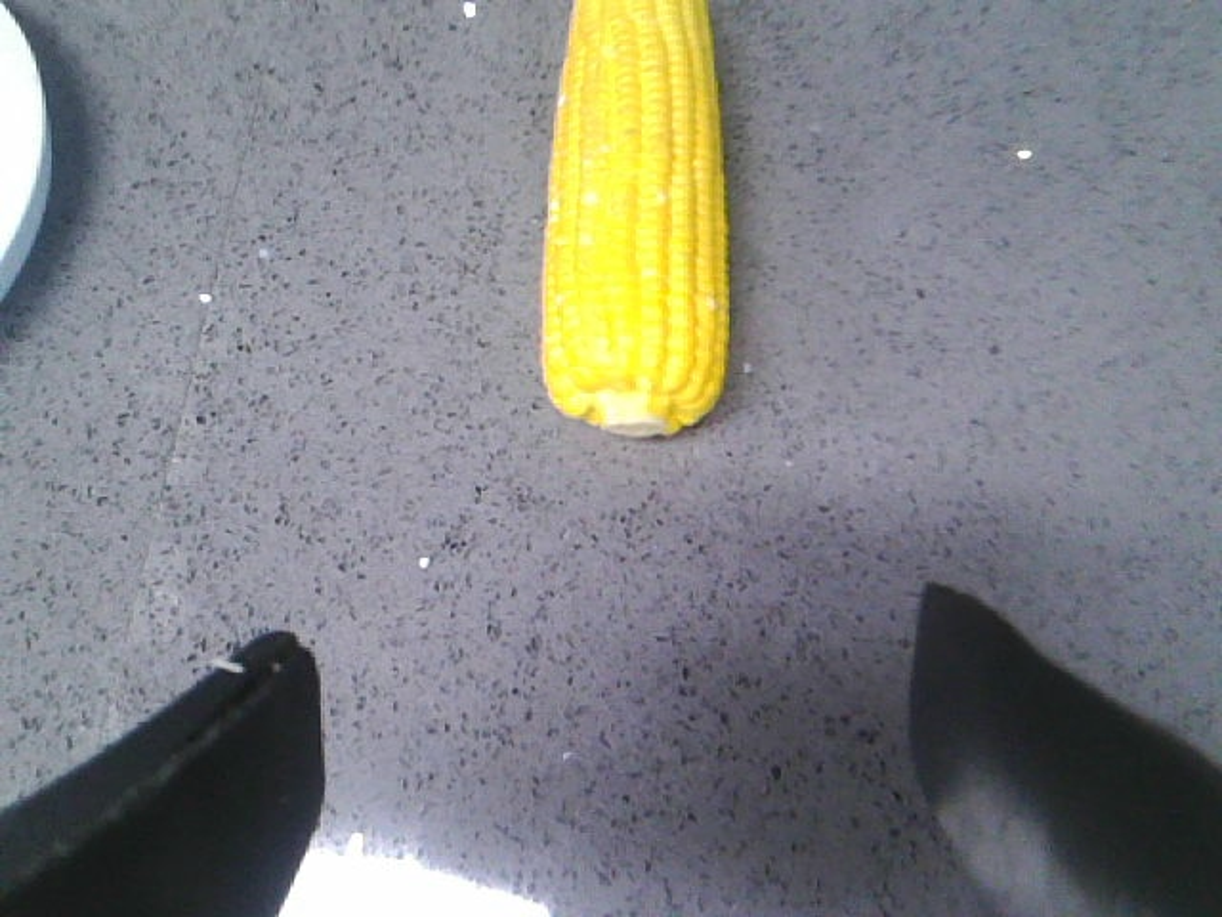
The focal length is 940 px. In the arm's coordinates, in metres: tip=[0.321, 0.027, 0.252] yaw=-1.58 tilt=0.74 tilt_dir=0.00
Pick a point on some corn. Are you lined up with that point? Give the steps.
Corn: at (634, 249)
Going straight down, the gripper lands at: (633, 759)
Offset right in the picture: about 0.005 m
Offset up in the picture: about 0.122 m
Picture right, in the arm's axes = (cos(yaw), sin(yaw)) = (cos(-1.58), sin(-1.58)) = (-0.009, -1.000)
Picture up, in the arm's axes = (-sin(yaw), cos(yaw)) = (1.000, -0.009)
Move = offset right * picture right + offset up * picture up = 0.005 * (-0.009, -1.000) + 0.122 * (1.000, -0.009) = (0.122, -0.006) m
Target = tip + move = (0.321, 0.027) + (0.122, -0.006) = (0.443, 0.021) m
Distance to move = sqrt(0.122^2 + (-0.006)^2) = 0.122 m
Lined up (within 0.02 m)? 0.122 >= 0.02, so no
